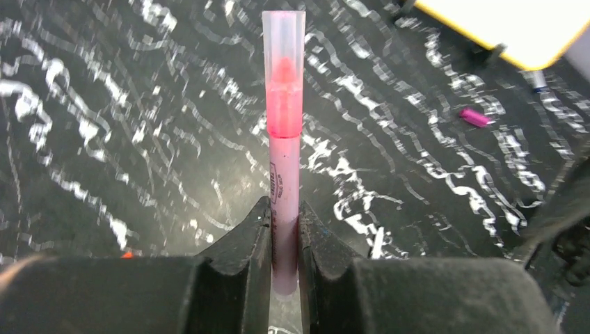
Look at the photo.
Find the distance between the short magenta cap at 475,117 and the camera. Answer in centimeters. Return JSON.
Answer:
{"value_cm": 42.9}
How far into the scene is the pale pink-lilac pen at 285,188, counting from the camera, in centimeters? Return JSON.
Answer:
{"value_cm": 11.1}
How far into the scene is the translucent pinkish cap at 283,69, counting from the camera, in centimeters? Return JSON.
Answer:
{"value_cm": 10.0}
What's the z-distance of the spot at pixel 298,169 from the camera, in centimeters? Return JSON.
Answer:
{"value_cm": 11.2}
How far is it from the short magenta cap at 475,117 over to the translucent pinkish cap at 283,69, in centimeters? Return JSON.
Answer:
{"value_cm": 42.8}
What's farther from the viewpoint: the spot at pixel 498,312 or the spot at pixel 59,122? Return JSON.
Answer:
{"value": "spot at pixel 59,122"}
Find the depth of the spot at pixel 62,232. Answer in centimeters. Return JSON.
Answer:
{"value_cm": 27.5}
